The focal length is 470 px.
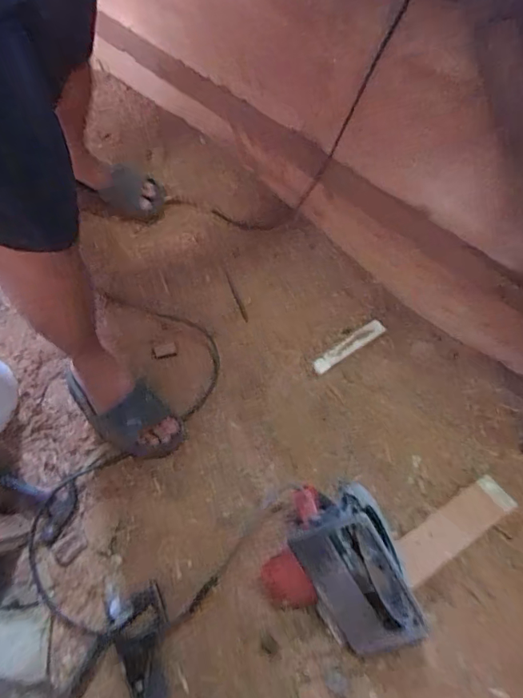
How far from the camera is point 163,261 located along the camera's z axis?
3.746 ft

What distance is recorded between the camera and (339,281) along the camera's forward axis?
1091 millimetres

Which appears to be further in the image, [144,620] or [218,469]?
[218,469]

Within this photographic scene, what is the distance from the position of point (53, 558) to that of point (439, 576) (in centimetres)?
69.0

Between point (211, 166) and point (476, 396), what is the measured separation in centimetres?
83.6

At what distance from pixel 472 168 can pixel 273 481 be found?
0.671 meters

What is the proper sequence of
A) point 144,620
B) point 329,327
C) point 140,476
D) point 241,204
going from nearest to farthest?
point 144,620, point 140,476, point 329,327, point 241,204

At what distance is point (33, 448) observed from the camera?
35.16 inches

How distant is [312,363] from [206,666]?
0.593 metres

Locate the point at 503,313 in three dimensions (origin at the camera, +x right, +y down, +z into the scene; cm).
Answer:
(49.8, -7.3, 97.1)

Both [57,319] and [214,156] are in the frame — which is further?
[214,156]

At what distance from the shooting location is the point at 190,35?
101.3cm

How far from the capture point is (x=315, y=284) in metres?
1.102

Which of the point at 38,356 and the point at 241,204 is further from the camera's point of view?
the point at 241,204

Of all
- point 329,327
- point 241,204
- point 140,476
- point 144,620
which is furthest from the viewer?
point 241,204

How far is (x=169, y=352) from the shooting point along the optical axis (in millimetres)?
1020

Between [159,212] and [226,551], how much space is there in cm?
81.6

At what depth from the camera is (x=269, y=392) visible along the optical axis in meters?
1.014

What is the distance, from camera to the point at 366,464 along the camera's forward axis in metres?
0.948

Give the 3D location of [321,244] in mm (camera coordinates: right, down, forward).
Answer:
(142, -248, 1119)

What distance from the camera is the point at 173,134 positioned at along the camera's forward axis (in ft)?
4.086

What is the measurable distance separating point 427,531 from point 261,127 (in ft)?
3.068

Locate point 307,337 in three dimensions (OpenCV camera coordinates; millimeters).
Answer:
(104, -26, 1063)
